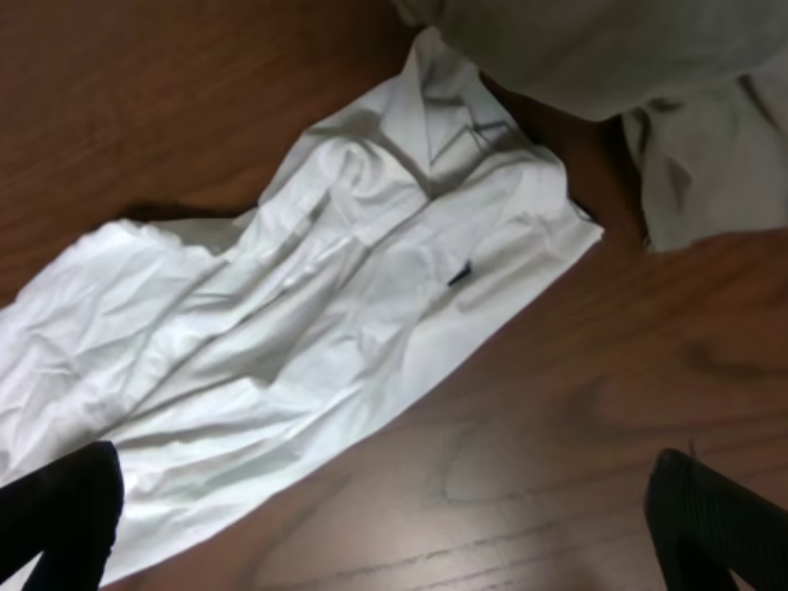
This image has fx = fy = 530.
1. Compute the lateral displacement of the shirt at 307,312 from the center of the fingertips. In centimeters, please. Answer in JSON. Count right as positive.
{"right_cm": -4.6}
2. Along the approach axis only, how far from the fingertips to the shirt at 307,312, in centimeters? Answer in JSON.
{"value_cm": 20.9}
